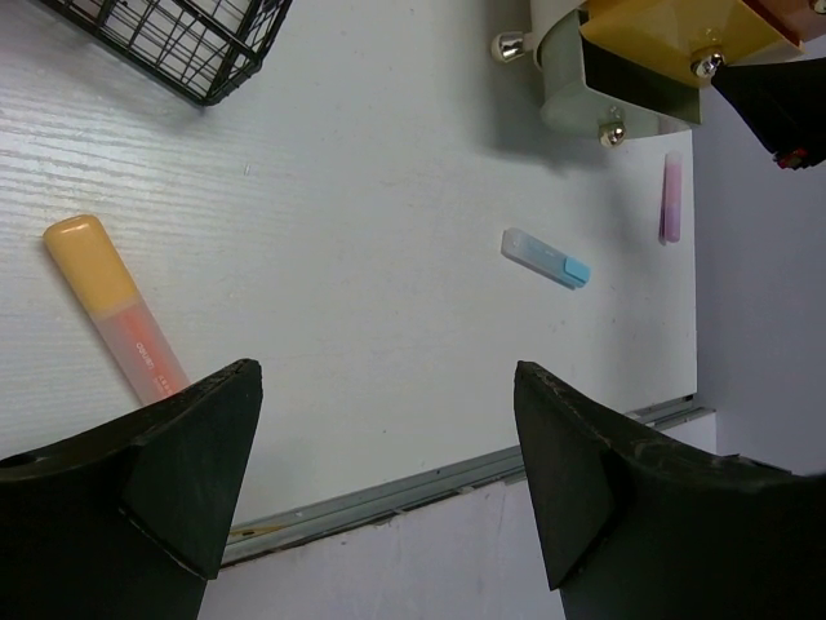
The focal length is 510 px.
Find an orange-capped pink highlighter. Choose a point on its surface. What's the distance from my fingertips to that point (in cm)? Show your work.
Where the fingertips would meet: pixel (385, 372), depth ≈ 14.9 cm
Orange-capped pink highlighter: pixel (116, 310), depth ≈ 23.3 cm
Ahead = object depth - fingertip depth = 23.3 - 14.9 = 8.4 cm
Right of the fingertips ≈ -12.8 cm
Down from the fingertips ≈ -1.9 cm
Distance = √(ahead² + right² + down²) = √(8.4² + (-12.8)² + (-1.9)²) = 15.4 cm
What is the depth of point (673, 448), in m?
0.082
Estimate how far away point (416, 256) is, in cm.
37.2
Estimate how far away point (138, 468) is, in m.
0.083
